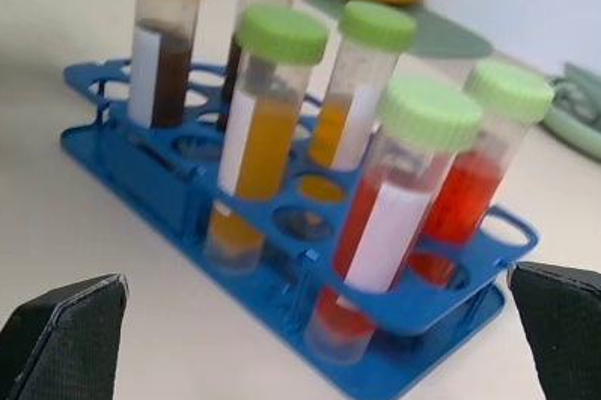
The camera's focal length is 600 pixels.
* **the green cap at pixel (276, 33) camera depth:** 21.3 cm
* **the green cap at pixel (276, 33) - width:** 3.2 cm
